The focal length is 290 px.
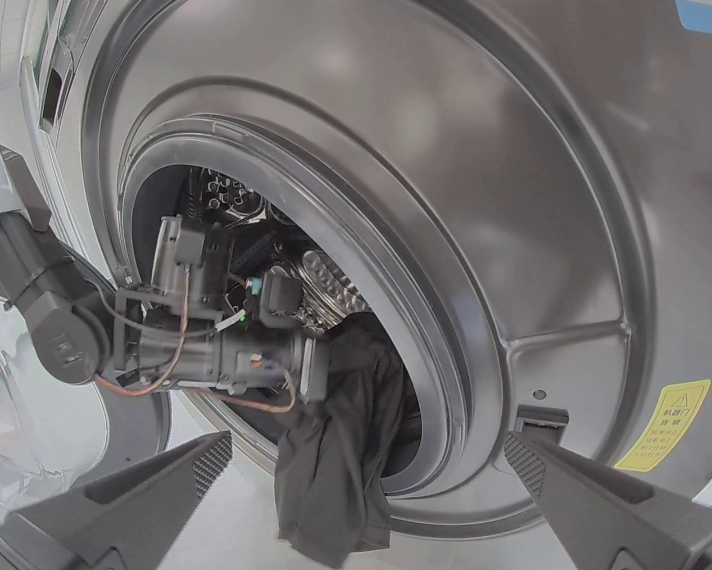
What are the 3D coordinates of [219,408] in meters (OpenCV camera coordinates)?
(-0.175, 0.158, 0.337)

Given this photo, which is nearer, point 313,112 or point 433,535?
point 313,112

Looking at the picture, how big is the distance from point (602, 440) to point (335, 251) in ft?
0.412

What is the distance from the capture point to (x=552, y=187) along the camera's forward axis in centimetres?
6.0

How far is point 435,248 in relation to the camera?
0.089m

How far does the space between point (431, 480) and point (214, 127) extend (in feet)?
0.722

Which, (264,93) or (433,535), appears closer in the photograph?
(264,93)

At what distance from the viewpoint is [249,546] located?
1.421 ft

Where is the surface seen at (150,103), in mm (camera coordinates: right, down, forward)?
(-112, -99, 123)

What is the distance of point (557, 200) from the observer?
0.199 ft

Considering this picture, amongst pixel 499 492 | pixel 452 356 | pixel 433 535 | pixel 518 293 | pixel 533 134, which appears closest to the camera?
pixel 533 134

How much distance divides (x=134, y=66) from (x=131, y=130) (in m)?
0.043

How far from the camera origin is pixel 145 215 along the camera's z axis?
0.654 ft

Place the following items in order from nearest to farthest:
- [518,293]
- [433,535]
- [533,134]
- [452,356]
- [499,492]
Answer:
[533,134]
[518,293]
[452,356]
[499,492]
[433,535]

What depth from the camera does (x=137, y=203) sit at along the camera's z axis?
0.579ft

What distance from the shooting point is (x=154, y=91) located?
116 millimetres

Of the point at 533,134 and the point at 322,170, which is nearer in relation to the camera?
the point at 533,134

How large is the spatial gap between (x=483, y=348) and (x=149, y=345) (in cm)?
19.1

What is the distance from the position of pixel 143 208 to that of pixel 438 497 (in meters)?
0.303

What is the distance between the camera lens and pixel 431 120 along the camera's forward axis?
68 mm

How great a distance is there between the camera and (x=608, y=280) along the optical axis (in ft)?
0.200

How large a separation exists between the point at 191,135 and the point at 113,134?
0.116 m

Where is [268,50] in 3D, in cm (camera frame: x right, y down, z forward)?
(-2.9, -7.7, 7.8)
